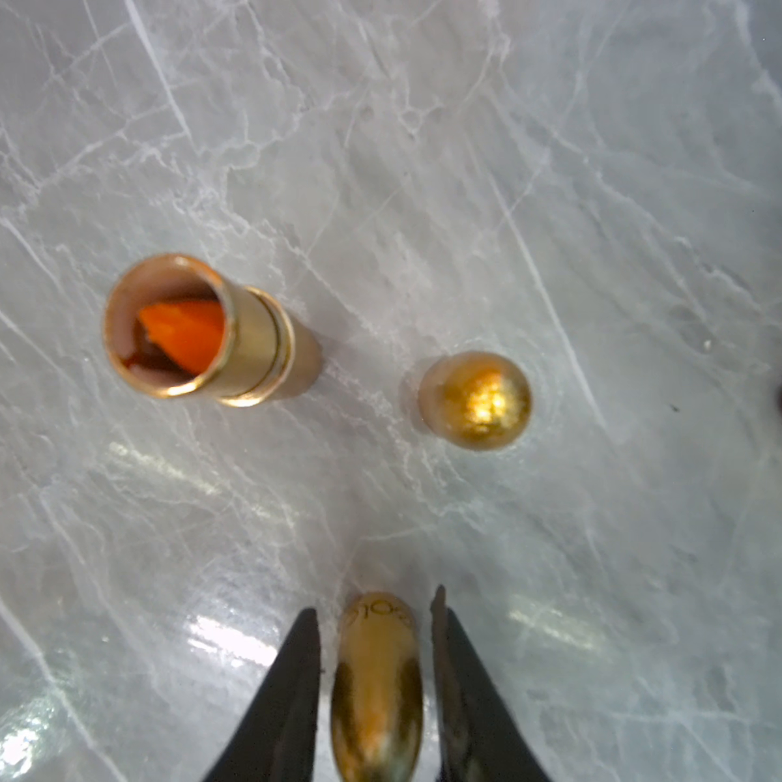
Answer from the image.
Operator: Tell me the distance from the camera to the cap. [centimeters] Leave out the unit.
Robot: 7.8
